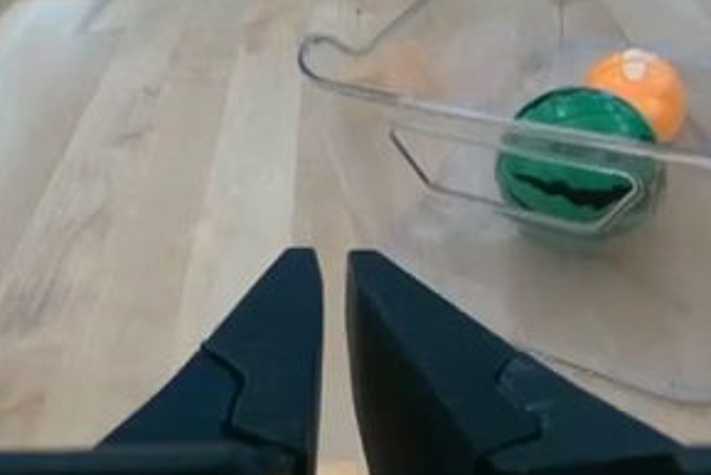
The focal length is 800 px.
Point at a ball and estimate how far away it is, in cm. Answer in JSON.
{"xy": [638, 75], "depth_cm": 36.4}
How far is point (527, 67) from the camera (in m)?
0.45
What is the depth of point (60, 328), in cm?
35.0
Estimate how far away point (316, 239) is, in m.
0.36
